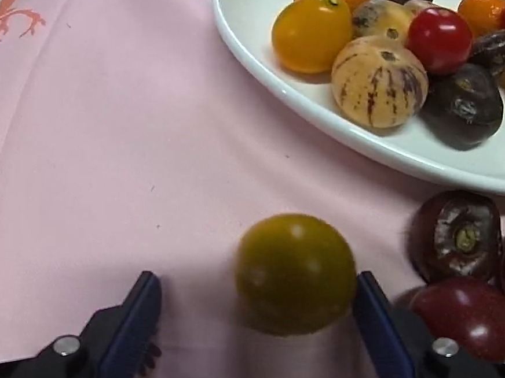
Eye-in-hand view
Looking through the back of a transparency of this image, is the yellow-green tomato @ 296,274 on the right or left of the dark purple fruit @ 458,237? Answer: Right.
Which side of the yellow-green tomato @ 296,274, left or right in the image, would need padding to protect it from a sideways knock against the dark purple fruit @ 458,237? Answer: Right.
